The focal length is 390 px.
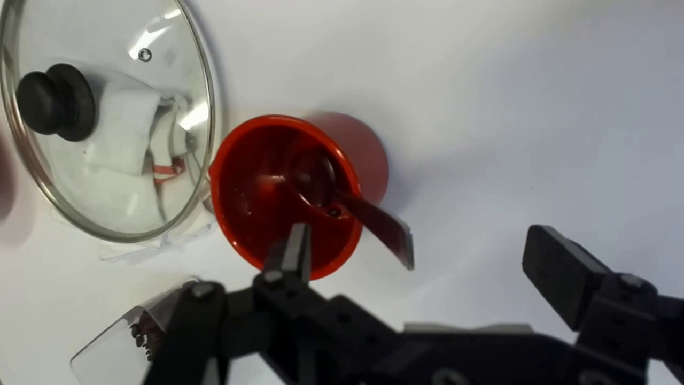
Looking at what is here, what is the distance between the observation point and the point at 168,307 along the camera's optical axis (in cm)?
32.4

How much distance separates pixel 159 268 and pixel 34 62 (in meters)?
0.224

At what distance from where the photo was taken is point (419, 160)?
255 mm

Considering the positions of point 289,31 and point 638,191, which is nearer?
point 638,191

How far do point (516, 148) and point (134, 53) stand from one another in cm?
29.5

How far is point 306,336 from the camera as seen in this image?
9.4cm

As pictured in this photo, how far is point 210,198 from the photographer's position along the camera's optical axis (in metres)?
0.330

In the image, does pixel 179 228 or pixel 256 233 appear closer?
pixel 256 233

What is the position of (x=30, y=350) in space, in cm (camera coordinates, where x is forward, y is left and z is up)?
(52.2, 41.5, -21.0)

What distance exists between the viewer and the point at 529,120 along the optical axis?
22.5 cm

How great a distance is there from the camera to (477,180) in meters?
0.244

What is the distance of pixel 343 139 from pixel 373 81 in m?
0.065

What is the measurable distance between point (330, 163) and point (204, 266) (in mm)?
187

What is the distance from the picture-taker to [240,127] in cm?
19.6

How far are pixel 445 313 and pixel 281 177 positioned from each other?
0.150 m

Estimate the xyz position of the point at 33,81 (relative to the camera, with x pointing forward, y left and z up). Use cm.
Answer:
(28.9, 22.7, 8.2)

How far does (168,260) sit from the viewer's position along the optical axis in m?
0.371

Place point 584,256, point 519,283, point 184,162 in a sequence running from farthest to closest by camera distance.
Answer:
point 184,162 → point 519,283 → point 584,256

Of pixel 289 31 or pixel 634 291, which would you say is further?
pixel 289 31

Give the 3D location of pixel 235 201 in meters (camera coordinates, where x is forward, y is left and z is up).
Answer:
(0.233, 0.063, -0.005)

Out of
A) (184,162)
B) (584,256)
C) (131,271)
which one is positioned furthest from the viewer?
(131,271)

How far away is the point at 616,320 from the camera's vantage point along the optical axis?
9.1 centimetres

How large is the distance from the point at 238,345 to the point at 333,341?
0.039m
